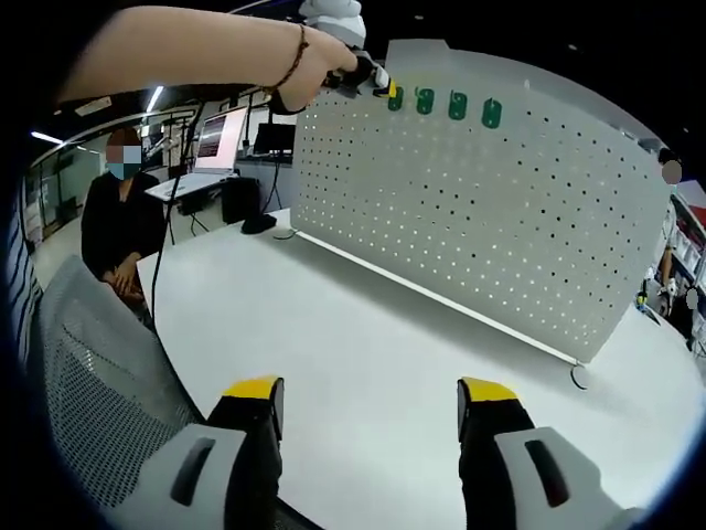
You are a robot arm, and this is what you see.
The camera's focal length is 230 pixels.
**Determine whether the spot at <292, 455> is positioned farther from the camera than the spot at <499, 157>. Return JSON.**
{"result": false}

**Does the camera see the spot at <200, 374> from a shorter distance than the spot at <275, 308>? Return JSON.**
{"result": true}

**What is the direct line distance between the spot at <292, 455> and the white table at <331, 331> in mm? A rough figure will do. Return JSON.**
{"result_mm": 170}

